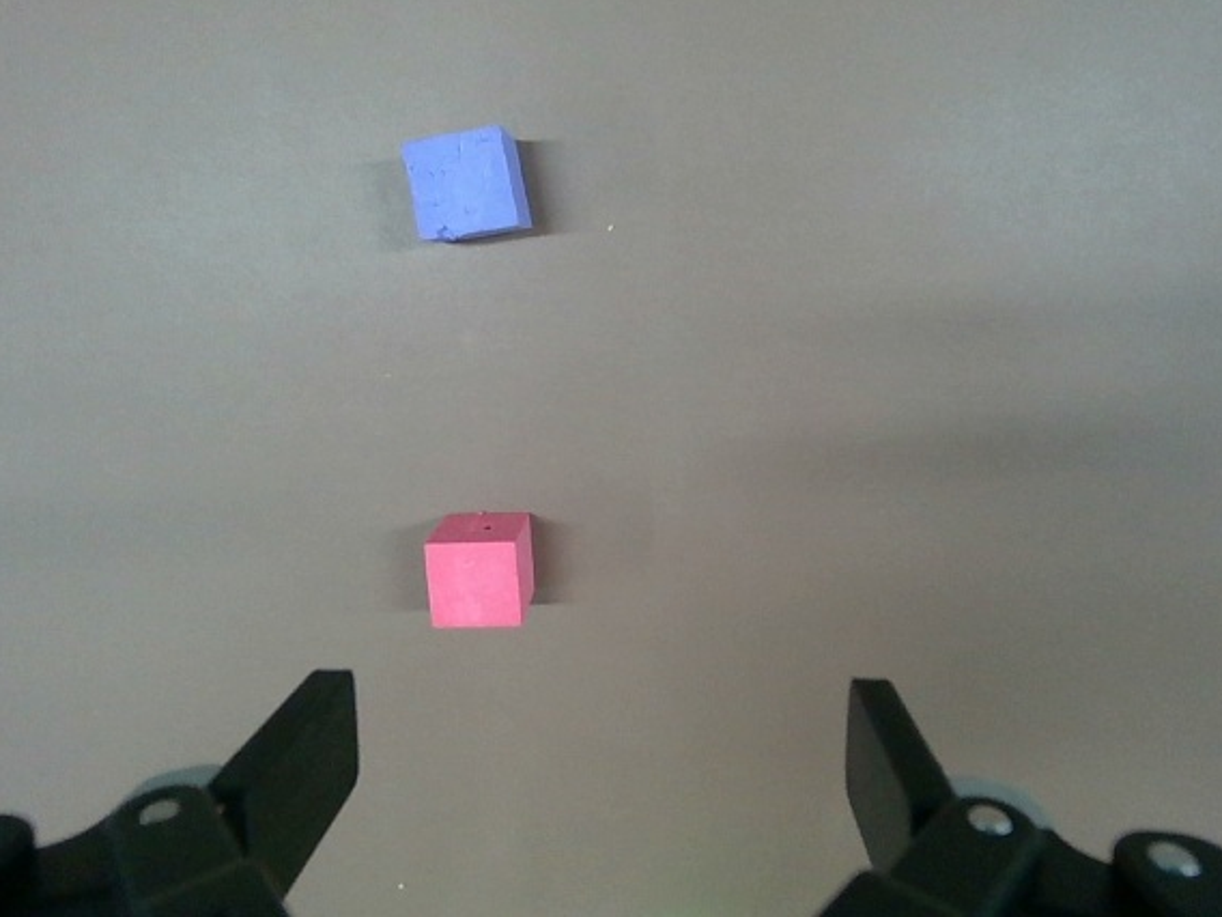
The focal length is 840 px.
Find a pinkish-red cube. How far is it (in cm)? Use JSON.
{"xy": [480, 560], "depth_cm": 53.9}
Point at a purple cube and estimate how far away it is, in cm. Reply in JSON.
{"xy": [465, 173], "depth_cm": 49.5}
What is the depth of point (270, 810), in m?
0.118
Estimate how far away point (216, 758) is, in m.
0.629
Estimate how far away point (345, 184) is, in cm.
55.0
